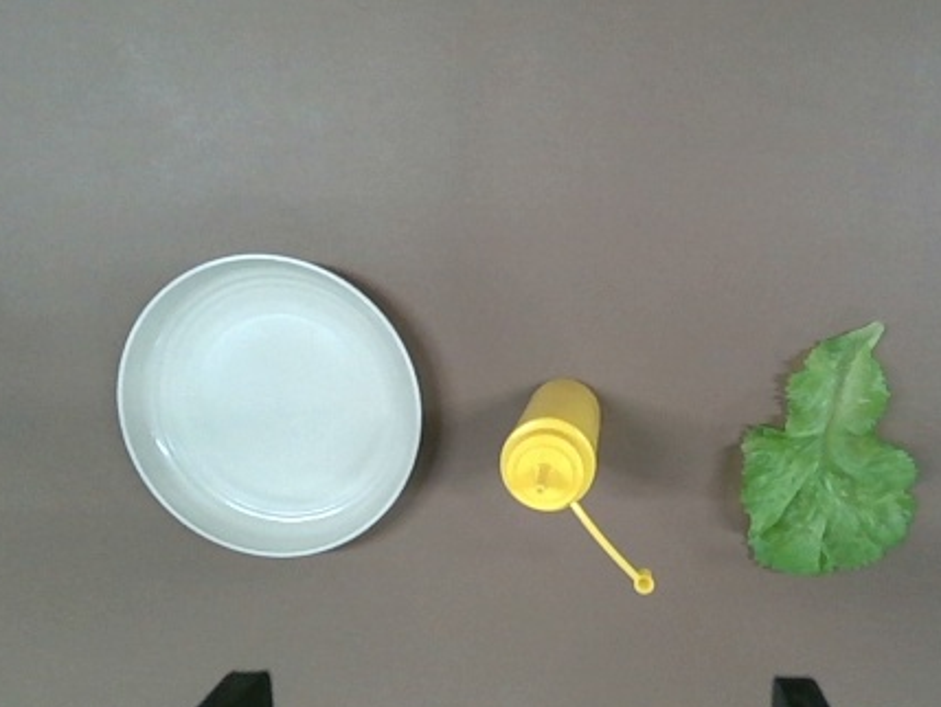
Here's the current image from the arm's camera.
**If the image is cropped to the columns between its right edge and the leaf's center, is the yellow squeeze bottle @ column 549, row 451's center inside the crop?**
No

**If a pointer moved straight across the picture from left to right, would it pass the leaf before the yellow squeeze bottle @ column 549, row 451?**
No

